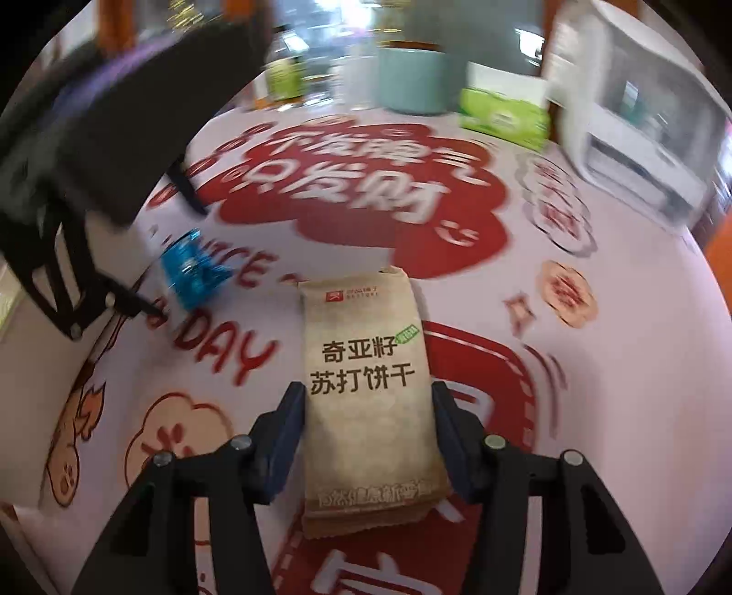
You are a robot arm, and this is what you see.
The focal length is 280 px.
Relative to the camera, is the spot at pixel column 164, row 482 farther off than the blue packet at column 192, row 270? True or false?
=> False.
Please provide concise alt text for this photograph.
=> A black gripper is positioned around a beige packet with Chinese lettering on a decorated tabletop, with another gripper at the left.
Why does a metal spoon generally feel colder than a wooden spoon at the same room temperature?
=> Metal conducts heat away from the skin more quickly than wood does.
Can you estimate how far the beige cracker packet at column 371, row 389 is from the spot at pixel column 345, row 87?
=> 512 millimeters.
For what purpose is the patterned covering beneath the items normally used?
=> It is normally used to protect and decorate the surface of a table.
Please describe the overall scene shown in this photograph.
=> The photograph shows a pale tabletop covering printed with red shapes, flowers and lettering, on which a beige packet stands out between black gripper fingers. A second dark gripper near a shiny blue item appears at the left. Blurred household items, including a teal container and a white and green pack, are visible in the background.
